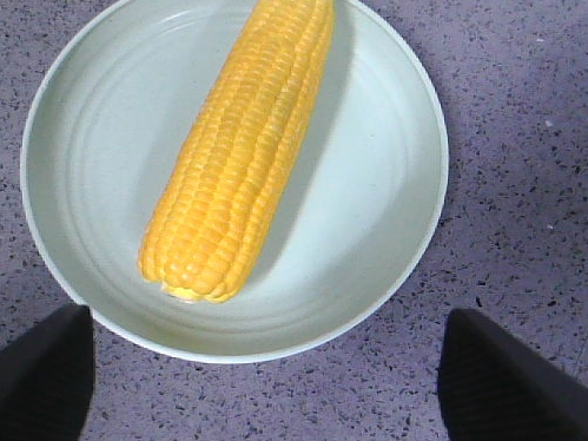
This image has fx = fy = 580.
For this image, determine the depth of point (177, 255). roughly 22.8 cm
i need the depth for point (526, 252) roughly 28.6 cm
what is distance of point (256, 52) to the camera roughly 25.4 cm
Can you tell how far point (347, 52) is from the camera? roughly 29.5 cm
Depth reading at point (146, 435)? roughly 25.3 cm
Tell me the distance between the camera and point (349, 18). roughly 29.1 cm
